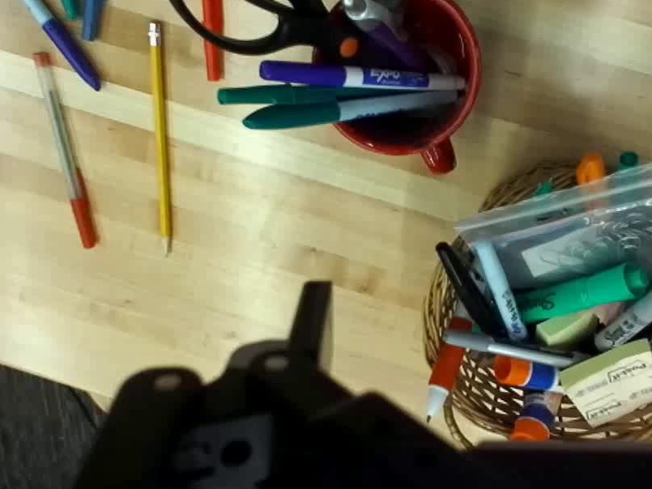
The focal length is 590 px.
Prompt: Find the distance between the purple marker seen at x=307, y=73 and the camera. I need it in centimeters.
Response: 30.3 cm from the camera.

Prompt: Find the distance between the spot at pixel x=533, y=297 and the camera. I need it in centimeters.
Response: 31.4 cm from the camera.

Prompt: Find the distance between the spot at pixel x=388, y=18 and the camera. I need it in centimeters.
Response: 27.8 cm from the camera.

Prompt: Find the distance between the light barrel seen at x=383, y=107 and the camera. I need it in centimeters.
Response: 33.3 cm from the camera.

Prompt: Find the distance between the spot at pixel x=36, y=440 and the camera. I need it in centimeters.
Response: 203.2 cm from the camera.

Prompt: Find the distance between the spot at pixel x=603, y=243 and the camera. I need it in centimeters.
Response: 28.0 cm from the camera.

